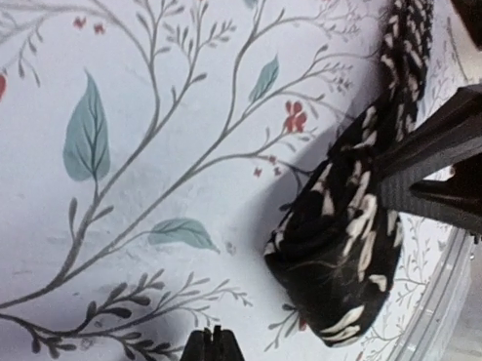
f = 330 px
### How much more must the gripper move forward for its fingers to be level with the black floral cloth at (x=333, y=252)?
Roughly 1.9 cm.

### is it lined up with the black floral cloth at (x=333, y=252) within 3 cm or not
no

